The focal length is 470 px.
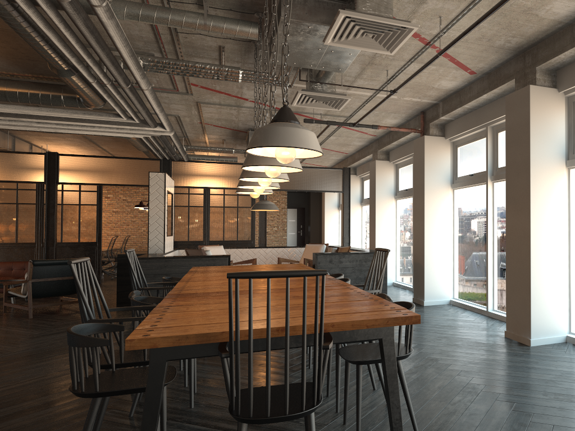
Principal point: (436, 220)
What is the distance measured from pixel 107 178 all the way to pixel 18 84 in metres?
4.44

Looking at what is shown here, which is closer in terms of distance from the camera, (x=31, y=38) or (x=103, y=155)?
(x=31, y=38)

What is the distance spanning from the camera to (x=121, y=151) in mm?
11221

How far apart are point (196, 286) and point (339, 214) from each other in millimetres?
12042

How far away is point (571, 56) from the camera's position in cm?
456

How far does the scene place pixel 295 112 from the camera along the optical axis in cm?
754

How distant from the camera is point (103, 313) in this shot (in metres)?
6.64

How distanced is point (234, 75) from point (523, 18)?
313 cm

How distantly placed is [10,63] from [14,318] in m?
3.38

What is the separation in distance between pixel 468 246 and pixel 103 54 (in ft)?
16.2

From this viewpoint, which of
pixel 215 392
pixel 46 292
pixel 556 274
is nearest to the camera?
pixel 215 392

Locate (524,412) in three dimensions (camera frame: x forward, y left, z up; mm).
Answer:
(3010, -578, -1242)

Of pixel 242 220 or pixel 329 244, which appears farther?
pixel 329 244

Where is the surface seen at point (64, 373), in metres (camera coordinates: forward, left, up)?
(3.87, 3.07, -1.27)

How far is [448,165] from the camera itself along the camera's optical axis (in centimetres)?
750

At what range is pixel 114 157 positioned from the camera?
9.67 m

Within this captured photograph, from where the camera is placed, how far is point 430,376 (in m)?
3.76

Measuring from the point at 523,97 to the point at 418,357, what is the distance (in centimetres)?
283

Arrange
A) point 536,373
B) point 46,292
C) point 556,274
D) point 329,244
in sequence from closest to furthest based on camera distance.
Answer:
point 536,373 → point 556,274 → point 46,292 → point 329,244

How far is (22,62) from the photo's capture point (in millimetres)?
5308

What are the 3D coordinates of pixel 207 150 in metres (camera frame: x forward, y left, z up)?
(9.88, 4.83, 1.47)

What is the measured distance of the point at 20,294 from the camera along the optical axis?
658cm
